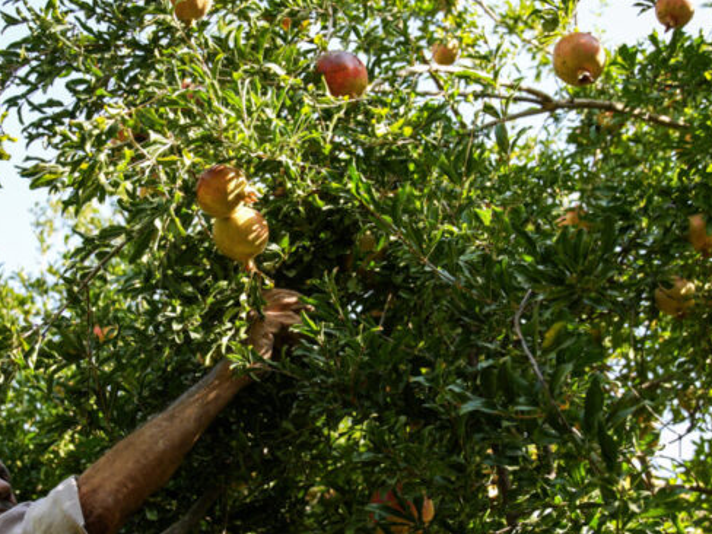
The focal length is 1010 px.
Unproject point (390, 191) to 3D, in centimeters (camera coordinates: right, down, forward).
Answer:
(8, -17, 228)

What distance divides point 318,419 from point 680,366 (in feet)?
3.35

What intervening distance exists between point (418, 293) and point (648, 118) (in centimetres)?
117

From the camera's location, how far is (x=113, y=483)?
203 cm

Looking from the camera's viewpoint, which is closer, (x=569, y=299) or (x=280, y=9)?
(x=569, y=299)

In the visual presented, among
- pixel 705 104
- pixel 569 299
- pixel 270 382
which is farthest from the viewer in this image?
pixel 705 104

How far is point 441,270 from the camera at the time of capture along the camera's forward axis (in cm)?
191

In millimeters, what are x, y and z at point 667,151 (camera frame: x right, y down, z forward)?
(984, -365, 3287)

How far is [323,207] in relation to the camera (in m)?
2.13

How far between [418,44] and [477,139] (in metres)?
0.28

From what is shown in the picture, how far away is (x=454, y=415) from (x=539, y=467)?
0.19 m

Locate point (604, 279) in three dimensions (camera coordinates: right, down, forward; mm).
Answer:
(470, 25, 1947)

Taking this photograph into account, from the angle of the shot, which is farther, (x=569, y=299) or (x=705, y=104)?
(x=705, y=104)

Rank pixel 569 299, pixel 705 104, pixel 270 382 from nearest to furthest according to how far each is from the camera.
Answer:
pixel 569 299
pixel 270 382
pixel 705 104

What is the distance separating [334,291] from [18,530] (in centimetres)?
82

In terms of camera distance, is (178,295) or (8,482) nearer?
(178,295)

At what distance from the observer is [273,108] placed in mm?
1942

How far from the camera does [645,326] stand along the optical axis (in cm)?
344

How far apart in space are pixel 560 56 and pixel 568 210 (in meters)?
0.43

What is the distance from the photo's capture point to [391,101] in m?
2.35

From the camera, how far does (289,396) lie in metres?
2.30

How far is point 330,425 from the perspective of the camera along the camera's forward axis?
2.05m

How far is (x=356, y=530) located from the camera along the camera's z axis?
2113 millimetres
